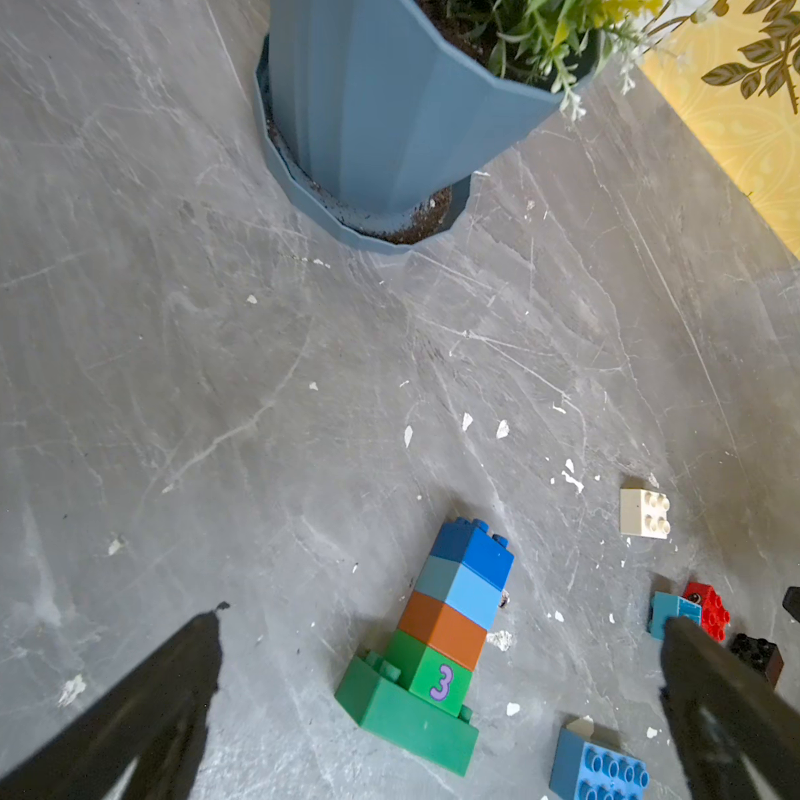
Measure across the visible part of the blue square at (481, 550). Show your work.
Real span ≈ 4.2 cm
Edge pixels: (441, 529), (511, 567)
Span in the image = √((511 - 441)² + (567 - 529)²) = 80 px
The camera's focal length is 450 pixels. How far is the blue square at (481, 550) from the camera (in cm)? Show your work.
Depth = focal length × real span / span in the image = 450 × 4.2 / 80 = 23.6 cm
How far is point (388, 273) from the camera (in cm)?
26.7
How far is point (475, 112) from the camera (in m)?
0.167
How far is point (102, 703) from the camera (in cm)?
6.9
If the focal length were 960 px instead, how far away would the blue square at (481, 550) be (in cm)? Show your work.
Depth = focal length × real span / span in the image = 960 × 4.2 / 80 = 50.4 cm
